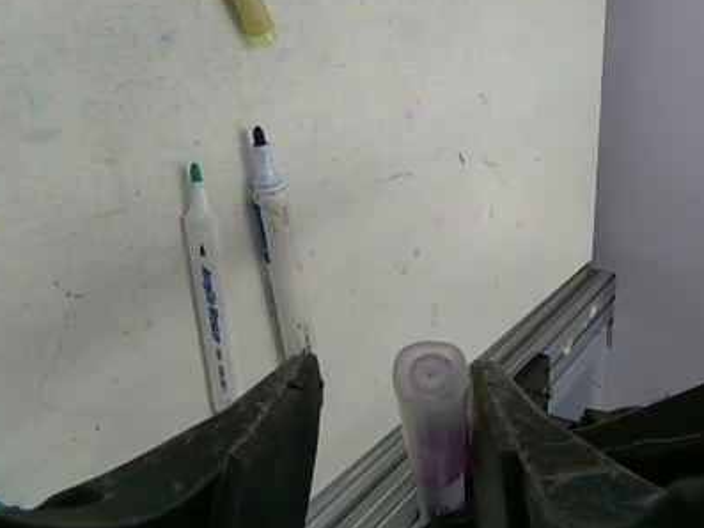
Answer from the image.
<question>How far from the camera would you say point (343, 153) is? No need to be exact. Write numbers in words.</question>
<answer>three hundred fifty-one millimetres</answer>
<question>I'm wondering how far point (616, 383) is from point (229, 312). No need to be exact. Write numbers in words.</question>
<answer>six hundred twenty-six millimetres</answer>
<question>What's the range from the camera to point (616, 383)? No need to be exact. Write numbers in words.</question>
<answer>seven hundred ninety-seven millimetres</answer>
